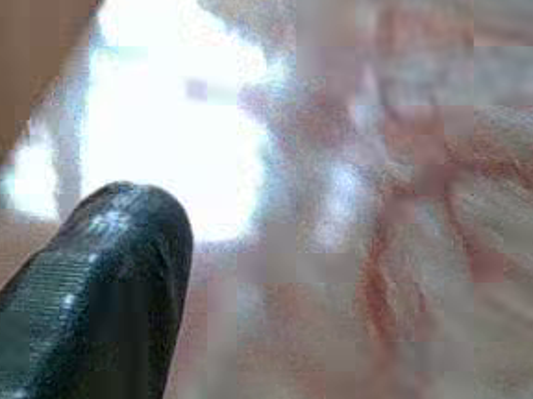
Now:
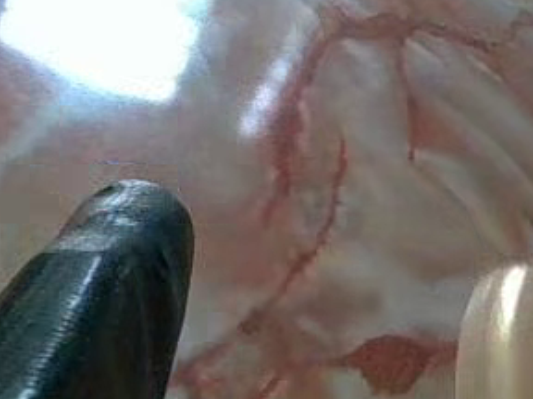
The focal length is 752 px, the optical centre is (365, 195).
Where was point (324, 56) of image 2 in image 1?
[390, 224]
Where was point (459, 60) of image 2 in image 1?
[498, 188]
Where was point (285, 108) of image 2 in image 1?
[371, 278]
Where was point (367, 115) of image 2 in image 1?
[434, 264]
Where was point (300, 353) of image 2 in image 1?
out of view
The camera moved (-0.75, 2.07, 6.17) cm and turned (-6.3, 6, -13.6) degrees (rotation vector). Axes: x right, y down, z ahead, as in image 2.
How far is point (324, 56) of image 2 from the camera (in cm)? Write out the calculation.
Match in image 1: (390, 224)
Lens distortion: small
Corrected for the turn = (390, 224) rotated by (6.3, -6, 13.6) degrees = (314, 138)
Parallax in y = 138 − 56 = 82 px
Pixels from centre = 138 − 195 = -57 px
Depth = (focal length × move down − pixels from centre × move ahead) / parallax = (752 × 2.07 − (-57) × 6.17) / 82 = (1556.64 − (-351.69)) / 82 = 1908.33 / 82 = 23.3 cm
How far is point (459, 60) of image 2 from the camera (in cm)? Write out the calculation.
Match in image 1: (498, 188)
Lens distortion: small
Corrected for the turn = (498, 188) rotated by (6.3, -6, 13.6) degrees = (427, 128)
Parallax in y = 128 − 60 = 68 px
Pixels from centre = 128 − 195 = -67 px
Depth = (focal length × move down − pixels from centre × move ahead) / parallax = (752 × 2.07 − (-67) × 6.17) / 68 = (1556.64 − (-413.39)) / 68 = 1970.03 / 68 = 29.0 cm
